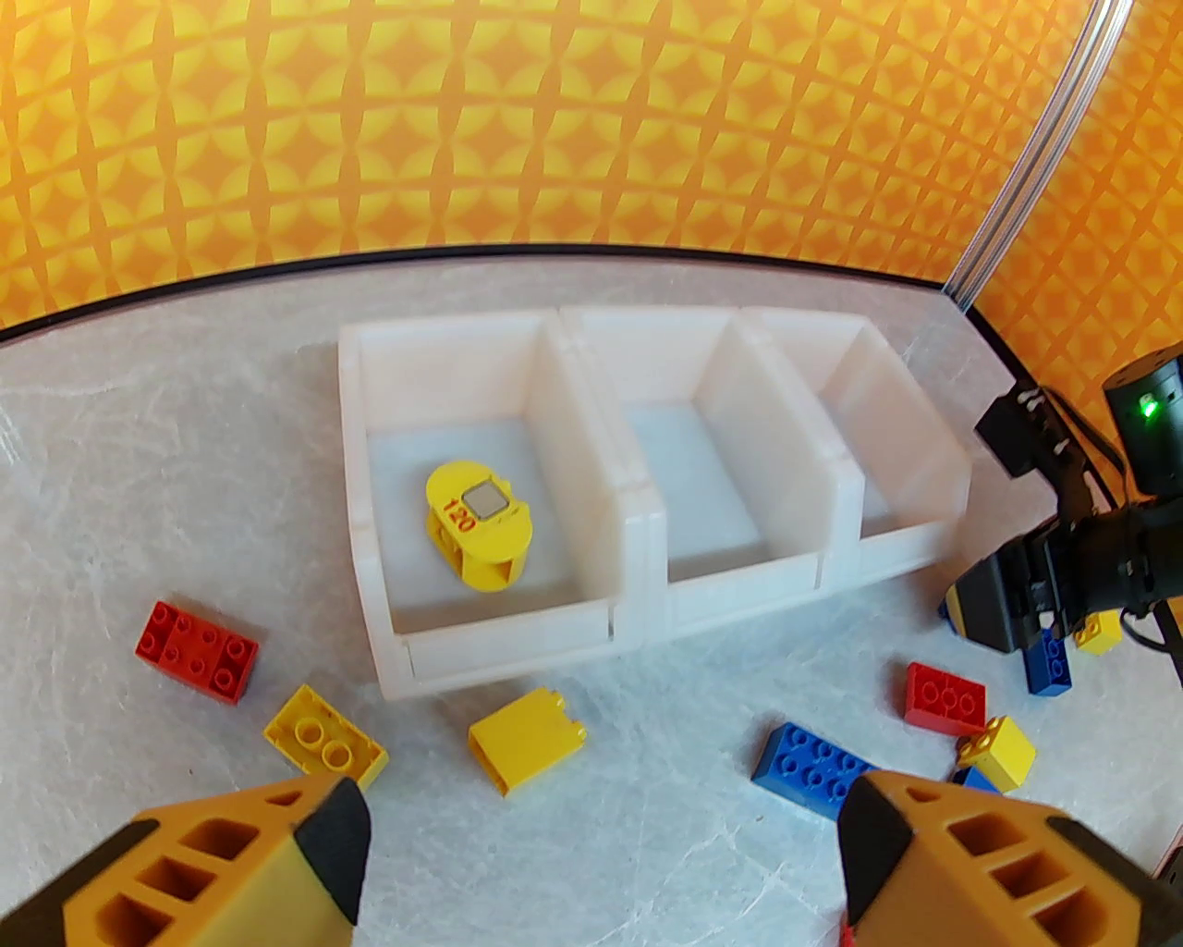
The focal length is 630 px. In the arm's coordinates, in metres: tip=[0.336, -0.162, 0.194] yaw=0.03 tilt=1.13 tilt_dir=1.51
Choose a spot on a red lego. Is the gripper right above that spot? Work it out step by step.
Red lego: at (211, 658)
Spot straight below the gripper: (479, 853)
Offset right in the image ≈ -0.133 m
Offset up in the image ≈ 0.070 m
Image right, in the arm's axes = (cos(yaw), sin(yaw)) = (cos(0.03), sin(0.03)) = (1.000, 0.030)
Image up, in the arm's axes = (-sin(yaw), cos(yaw)) = (-0.030, 1.000)
Move = offset right · image right + offset up · image up = -0.133 · (1.000, 0.030) + 0.070 · (-0.030, 1.000) = (-0.135, 0.066) m
New position = tip + move = (0.336, -0.162) + (-0.135, 0.066) = (0.201, -0.096) m
Length of the move = √((-0.135)² + 0.066²) = 0.150 m
Lined up (within 0.02 m)? 0.150 ≥ 0.02, so no
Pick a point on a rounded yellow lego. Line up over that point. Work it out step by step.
Rounded yellow lego: at (478, 524)
Spot straight below the gripper: (479, 853)
Offset right in the image ≈ -0.010 m
Offset up in the image ≈ 0.149 m
Image right, in the arm's axes = (cos(yaw), sin(yaw)) = (cos(0.03), sin(0.03)) = (1.000, 0.030)
Image up, in the arm's axes = (-sin(yaw), cos(yaw)) = (-0.030, 1.000)
Move = offset right · image right + offset up · image up = -0.010 · (1.000, 0.030) + 0.149 · (-0.030, 1.000) = (-0.014, 0.149) m
New position = tip + move = (0.336, -0.162) + (-0.014, 0.149) = (0.322, -0.013) m
Length of the move = √((-0.014)² + 0.149²) = 0.150 m
Already lined up (within 0.02 m)? 0.150 ≥ 0.02, so no
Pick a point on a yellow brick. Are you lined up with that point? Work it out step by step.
Yellow brick: at (1004, 755)
Spot straight below the gripper: (479, 853)
Offset right in the image ≈ 0.293 m
Offset up in the image ≈ 0.018 m
Image right, in the arm's axes = (cos(yaw), sin(yaw)) = (cos(0.03), sin(0.03)) = (1.000, 0.030)
Image up, in the arm's axes = (-sin(yaw), cos(yaw)) = (-0.030, 1.000)
Move = offset right · image right + offset up · image up = 0.293 · (1.000, 0.030) + 0.018 · (-0.030, 1.000) = (0.292, 0.027) m
New position = tip + move = (0.336, -0.162) + (0.292, 0.027) = (0.628, -0.135) m
Length of the move = √(0.292² + 0.027²) = 0.293 m
Lined up (within 0.02 m)? 0.293 ≥ 0.02, so no
